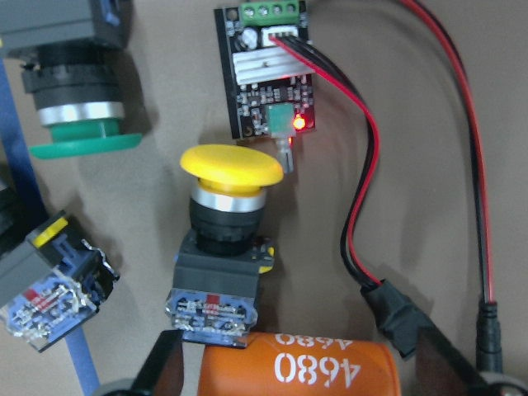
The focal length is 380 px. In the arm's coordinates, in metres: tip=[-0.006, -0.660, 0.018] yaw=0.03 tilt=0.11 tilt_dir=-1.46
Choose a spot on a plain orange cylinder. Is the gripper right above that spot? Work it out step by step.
Plain orange cylinder: pixel (279, 365)
Where the gripper would land: (291, 307)
Error right in the picture ~ -0.007 m
Error up in the picture ~ -0.007 m
Picture right, in the arm's axes = (cos(yaw), sin(yaw)) = (cos(0.03), sin(0.03)) = (1.000, 0.030)
Picture up, in the arm's axes = (-sin(yaw), cos(yaw)) = (-0.030, 1.000)
Move = error right * picture right + error up * picture up = -0.007 * (1.000, 0.030) + (-0.007) * (-0.030, 1.000) = (-0.007, -0.007) m
Goal = tip + move = (-0.006, -0.660) + (-0.007, -0.007) = (-0.013, -0.667) m
Distance to move = sqrt((-0.007)**2 + (-0.007)**2) = 0.010 m
Lined up (within 0.02 m)? 0.010 < 0.02, so yes
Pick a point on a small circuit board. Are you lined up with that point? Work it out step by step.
Small circuit board: pixel (265, 77)
Where the gripper would land: (291, 307)
Error right in the picture ~ -0.010 m
Error up in the picture ~ 0.105 m
Picture right, in the arm's axes = (cos(yaw), sin(yaw)) = (cos(0.03), sin(0.03)) = (1.000, 0.030)
Picture up, in the arm's axes = (-sin(yaw), cos(yaw)) = (-0.030, 1.000)
Move = error right * picture right + error up * picture up = -0.010 * (1.000, 0.030) + 0.105 * (-0.030, 1.000) = (-0.013, 0.105) m
Goal = tip + move = (-0.006, -0.660) + (-0.013, 0.105) = (-0.019, -0.555) m
Distance to move = sqrt((-0.013)**2 + 0.105**2) = 0.106 m
Lined up (within 0.02 m)? 0.106 >= 0.02, so no
